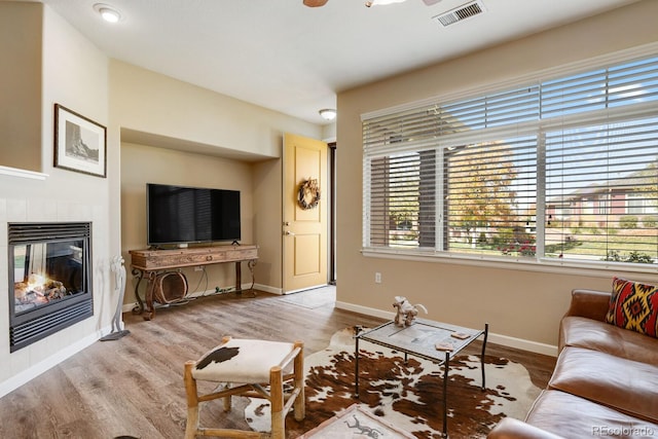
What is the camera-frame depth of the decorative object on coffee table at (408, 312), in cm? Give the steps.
Edges: (395, 311), (428, 311)
Actual size across the line of sight: about 21.8 cm
Size in pixels = 428 - 395 = 33 px
Focal length: about 340 px
Distance = focal length * actual size / size in pixels = 340 * 21.8 / 33 = 224.6 cm
